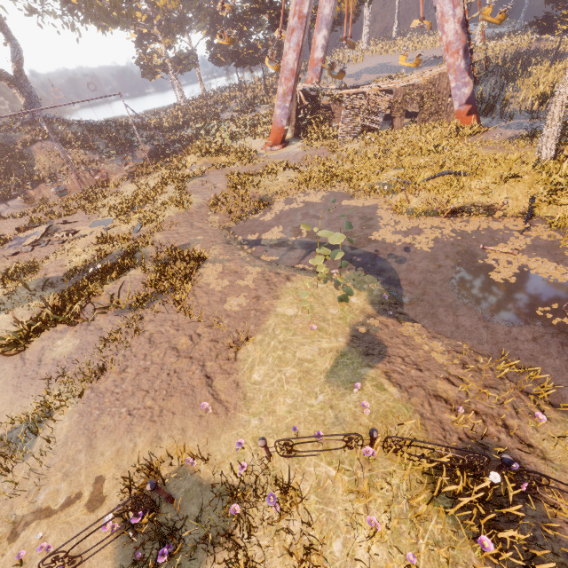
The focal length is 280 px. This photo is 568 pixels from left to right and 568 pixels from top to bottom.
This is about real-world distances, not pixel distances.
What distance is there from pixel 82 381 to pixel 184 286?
414cm

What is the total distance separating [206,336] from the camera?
8625mm

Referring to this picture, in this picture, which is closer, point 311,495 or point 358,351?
point 311,495

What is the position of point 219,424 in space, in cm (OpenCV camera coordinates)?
(-146, 319, 645)

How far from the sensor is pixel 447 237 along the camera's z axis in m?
11.7

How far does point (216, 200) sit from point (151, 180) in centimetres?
1055

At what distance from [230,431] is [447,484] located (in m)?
4.21

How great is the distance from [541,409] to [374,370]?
3.39 metres

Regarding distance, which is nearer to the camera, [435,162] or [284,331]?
[284,331]

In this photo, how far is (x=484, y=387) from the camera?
21.2 feet

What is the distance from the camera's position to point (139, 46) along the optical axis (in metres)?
50.2

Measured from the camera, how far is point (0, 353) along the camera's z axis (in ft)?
28.3

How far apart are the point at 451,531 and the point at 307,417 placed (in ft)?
9.54

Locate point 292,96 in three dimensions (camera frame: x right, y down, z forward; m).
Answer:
(0.69, -15.39, 23.28)

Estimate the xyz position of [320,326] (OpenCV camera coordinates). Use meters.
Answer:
(1.09, 1.25, 8.42)

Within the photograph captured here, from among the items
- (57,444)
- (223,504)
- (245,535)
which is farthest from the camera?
(57,444)

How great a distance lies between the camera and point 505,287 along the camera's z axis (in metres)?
9.06

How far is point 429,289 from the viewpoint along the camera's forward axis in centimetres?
950

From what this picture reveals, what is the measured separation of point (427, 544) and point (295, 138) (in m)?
28.8

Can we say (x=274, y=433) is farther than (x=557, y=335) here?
No

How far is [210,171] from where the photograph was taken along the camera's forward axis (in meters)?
22.1

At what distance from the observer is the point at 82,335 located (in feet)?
31.2

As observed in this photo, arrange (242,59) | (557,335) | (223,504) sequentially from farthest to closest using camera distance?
1. (242,59)
2. (557,335)
3. (223,504)
